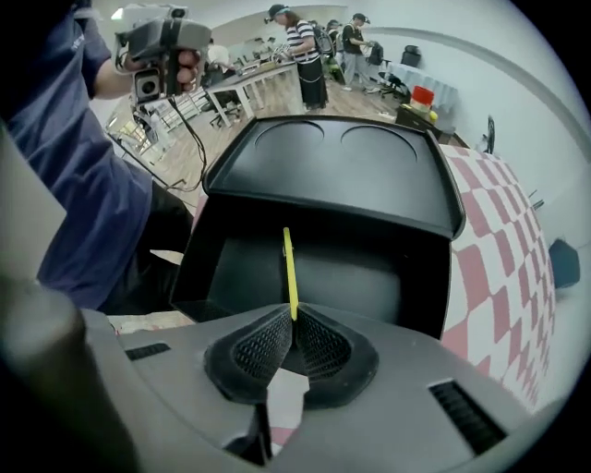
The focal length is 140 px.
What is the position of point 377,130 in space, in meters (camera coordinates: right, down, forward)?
(0.095, -0.121, 0.125)

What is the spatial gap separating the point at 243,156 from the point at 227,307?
179mm

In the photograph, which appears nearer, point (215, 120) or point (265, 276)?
point (265, 276)

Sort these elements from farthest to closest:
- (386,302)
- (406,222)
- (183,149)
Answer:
(183,149) → (386,302) → (406,222)

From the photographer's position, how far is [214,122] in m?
1.999

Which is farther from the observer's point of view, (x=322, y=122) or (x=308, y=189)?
(x=322, y=122)

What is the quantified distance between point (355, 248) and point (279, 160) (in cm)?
11.6

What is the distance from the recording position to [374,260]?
4.82 inches

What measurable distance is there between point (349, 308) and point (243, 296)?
114mm

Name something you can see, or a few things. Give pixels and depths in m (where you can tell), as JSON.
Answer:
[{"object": "black box", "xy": [314, 269], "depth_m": 0.145}, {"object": "thin yellow stick", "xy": [290, 269]}]

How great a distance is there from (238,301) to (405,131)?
283 millimetres

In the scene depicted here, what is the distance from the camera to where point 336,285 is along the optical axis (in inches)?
4.75

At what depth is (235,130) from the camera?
174.6 centimetres

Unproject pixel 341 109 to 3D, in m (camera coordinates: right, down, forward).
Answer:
(0.699, -1.887, 1.619)

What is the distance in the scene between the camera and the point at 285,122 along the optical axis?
156 millimetres

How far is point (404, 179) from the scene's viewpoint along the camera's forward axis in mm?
98

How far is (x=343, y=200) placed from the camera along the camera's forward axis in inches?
4.06

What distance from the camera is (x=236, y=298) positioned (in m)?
0.148
